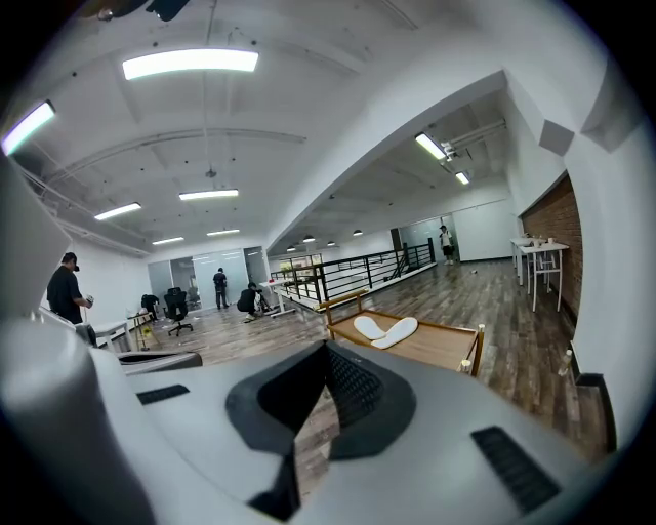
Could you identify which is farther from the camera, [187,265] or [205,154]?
[187,265]

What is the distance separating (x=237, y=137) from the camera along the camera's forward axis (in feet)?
6.887

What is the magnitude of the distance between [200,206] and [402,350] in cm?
619.5

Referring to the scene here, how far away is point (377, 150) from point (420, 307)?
2366 mm

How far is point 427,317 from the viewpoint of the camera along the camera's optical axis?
1914 millimetres

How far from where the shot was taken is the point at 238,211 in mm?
5196

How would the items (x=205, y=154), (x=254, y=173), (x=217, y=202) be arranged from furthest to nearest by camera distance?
1. (x=217, y=202)
2. (x=254, y=173)
3. (x=205, y=154)

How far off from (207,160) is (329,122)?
2.593 m

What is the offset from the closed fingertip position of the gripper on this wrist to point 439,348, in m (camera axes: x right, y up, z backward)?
(0.393, -0.225, -0.321)

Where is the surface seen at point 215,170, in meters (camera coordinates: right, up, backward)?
(-2.547, 2.217, -2.795)

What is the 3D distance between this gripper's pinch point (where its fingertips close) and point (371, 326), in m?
0.689

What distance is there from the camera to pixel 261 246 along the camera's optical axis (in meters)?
5.869

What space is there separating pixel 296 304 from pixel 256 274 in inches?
102.34

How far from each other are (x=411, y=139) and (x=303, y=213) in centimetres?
284.8

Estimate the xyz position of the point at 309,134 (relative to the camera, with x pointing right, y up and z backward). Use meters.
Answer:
(-0.314, 2.396, -2.313)

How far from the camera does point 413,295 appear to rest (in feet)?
9.817

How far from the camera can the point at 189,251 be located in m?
4.898

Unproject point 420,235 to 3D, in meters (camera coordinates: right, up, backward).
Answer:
(3.521, 1.177, -5.225)

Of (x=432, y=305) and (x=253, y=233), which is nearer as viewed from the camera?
(x=432, y=305)

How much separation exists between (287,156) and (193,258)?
5.216 m

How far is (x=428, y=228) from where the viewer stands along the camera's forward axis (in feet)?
16.656

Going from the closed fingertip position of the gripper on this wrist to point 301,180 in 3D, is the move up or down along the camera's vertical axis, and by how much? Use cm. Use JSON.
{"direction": "up", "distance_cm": 181.0}

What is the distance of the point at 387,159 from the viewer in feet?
10.746

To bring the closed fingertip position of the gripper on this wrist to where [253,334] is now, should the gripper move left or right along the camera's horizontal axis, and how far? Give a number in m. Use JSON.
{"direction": "left", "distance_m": 1.270}

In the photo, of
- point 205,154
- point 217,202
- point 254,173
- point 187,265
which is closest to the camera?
point 205,154

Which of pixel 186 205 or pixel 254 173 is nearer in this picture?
pixel 254 173

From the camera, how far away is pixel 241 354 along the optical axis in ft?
5.911
